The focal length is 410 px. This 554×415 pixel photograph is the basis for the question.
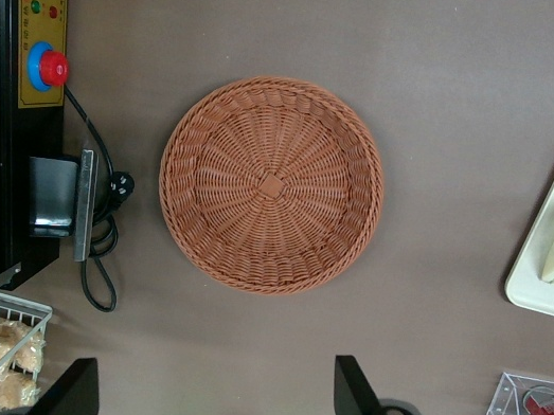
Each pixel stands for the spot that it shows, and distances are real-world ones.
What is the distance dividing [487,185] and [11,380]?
0.77m

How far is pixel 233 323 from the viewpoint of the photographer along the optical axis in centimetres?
65.2

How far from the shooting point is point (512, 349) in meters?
0.65

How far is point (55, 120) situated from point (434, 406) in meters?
0.73

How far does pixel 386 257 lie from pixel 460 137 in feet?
0.66

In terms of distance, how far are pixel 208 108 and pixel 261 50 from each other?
10.9 centimetres

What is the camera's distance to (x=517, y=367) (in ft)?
2.16

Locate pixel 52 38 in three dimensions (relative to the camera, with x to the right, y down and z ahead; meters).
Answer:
(-0.275, -0.207, 0.495)

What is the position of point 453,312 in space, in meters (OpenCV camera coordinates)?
(0.273, 0.163, 0.636)

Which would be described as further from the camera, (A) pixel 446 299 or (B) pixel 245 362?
(B) pixel 245 362

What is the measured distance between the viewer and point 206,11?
0.53 meters

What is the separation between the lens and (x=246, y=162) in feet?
1.85

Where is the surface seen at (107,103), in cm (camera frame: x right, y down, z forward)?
(-23.4, -14.4, 56.1)

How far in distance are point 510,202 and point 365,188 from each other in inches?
8.70

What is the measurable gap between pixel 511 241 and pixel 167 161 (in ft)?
1.65

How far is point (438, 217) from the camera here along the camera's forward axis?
594mm

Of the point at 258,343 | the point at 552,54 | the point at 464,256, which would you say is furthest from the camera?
the point at 258,343

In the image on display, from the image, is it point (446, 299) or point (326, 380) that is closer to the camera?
point (446, 299)

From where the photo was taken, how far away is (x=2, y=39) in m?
0.43

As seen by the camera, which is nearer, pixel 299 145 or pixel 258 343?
pixel 299 145

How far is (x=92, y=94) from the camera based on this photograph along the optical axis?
1.832 feet

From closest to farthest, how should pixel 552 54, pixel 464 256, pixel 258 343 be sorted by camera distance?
pixel 552 54 → pixel 464 256 → pixel 258 343

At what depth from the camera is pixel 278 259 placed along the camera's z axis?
0.59 metres
